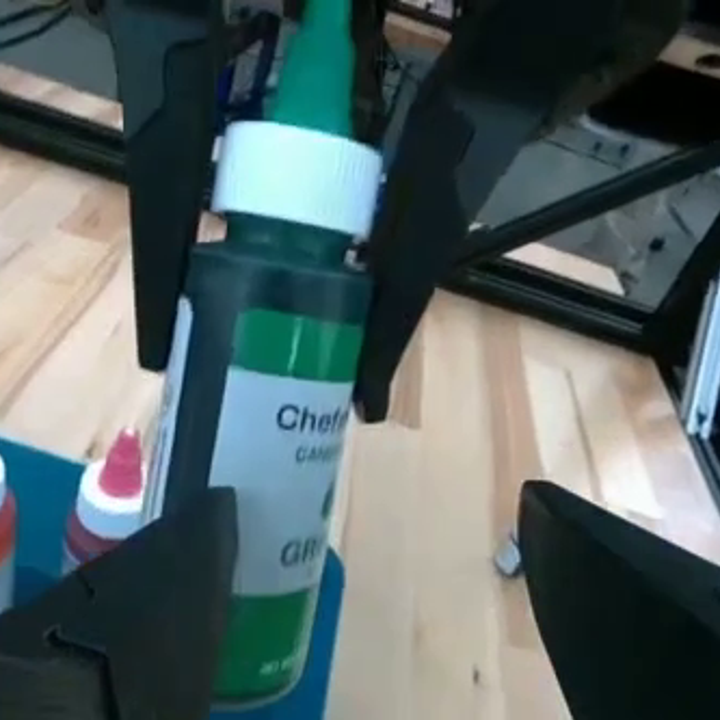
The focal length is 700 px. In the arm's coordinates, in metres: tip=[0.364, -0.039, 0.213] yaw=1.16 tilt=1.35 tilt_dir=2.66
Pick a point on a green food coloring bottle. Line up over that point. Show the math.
Green food coloring bottle: pixel (280, 452)
Spot straight below the gripper: (330, 625)
Gap right in the picture ≈ -0.017 m
Gap up in the picture ≈ 0.007 m
Picture right, in the arm's axes = (cos(yaw), sin(yaw)) = (cos(1.16), sin(1.16)) = (0.399, 0.917)
Picture up, in the arm's axes = (-sin(yaw), cos(yaw)) = (-0.917, 0.399)
Move = gap right * picture right + gap up * picture up = -0.017 * (0.399, 0.917) + 0.007 * (-0.917, 0.399) = (-0.013, -0.013) m
Target = tip + move = (0.364, -0.039) + (-0.013, -0.013) = (0.351, -0.052) m
Distance to move = sqrt((-0.013)^2 + (-0.013)^2) = 0.018 m
Lined up before the move (within 0.02 m)? 0.018 < 0.02, so yes
